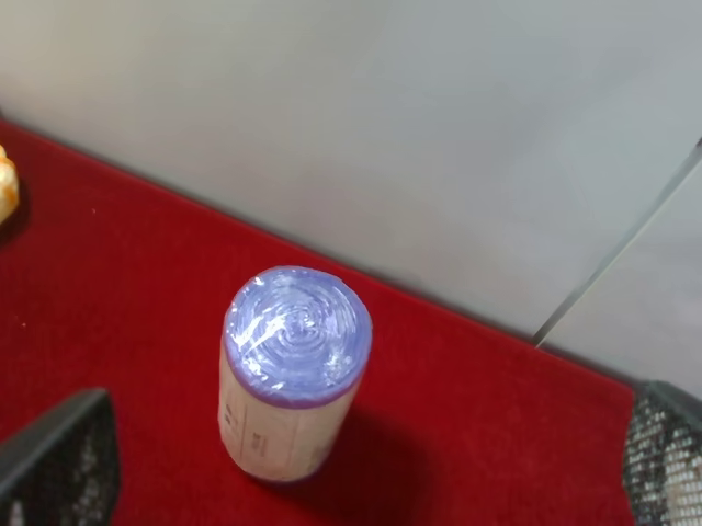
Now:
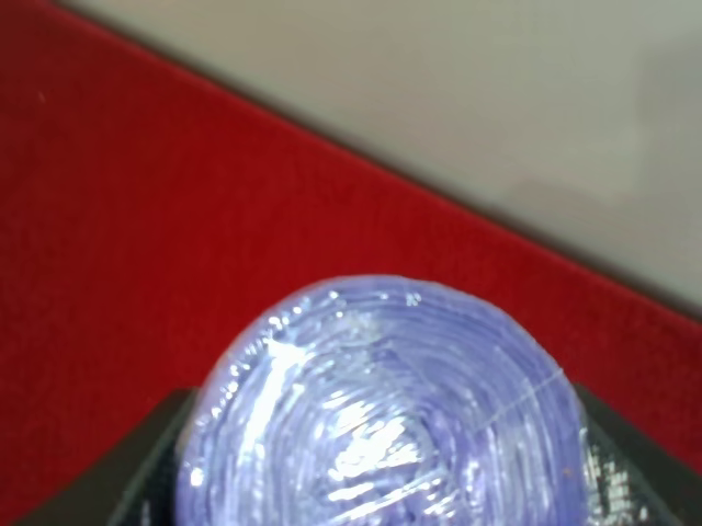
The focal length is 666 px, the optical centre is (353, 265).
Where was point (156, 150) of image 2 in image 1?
[175, 253]
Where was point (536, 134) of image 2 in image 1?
[379, 239]
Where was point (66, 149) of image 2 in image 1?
[126, 253]
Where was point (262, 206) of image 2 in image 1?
[235, 281]
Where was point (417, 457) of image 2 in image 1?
[307, 316]
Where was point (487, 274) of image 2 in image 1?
hidden
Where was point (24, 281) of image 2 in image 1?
[106, 320]
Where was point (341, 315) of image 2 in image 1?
[279, 276]
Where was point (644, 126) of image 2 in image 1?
[425, 231]
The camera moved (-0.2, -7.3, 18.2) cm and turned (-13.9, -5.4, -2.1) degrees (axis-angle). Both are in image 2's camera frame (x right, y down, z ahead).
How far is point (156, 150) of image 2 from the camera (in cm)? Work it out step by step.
Match in image 1: (175, 253)
Lens distortion: small
Without the rotation = (175, 253) rotated by (13.9, 5.4, 2.1) degrees = (240, 84)
Disparity in x = 240 - 156 = 84 px
Pixels from centre = 240 - 353 = -113 px
Depth = (focal length * move right - pixels from centre * move ahead) / disparity = (666 * (-0.2) - (-113) * 18.2) / 84 = (-133.2 - (-2056.6)) / 84 = 1923.4 / 84 = 22.9 cm
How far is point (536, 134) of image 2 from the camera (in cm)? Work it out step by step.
Match in image 1: (379, 239)
Lens distortion: small
Without the rotation = (379, 239) rotated by (13.9, 5.4, 2.1) degrees = (449, 74)
Disparity in x = 449 - 536 = -87 px
Pixels from centre = 449 - 353 = 96 px
Depth = (focal length * move right - pixels from centre * move ahead) / disparity = (666 * (-0.2) - 96 * 18.2) / (-87) = (-133.2 - 1747.2) / (-87) = -1880.4 / (-87) = 21.6 cm
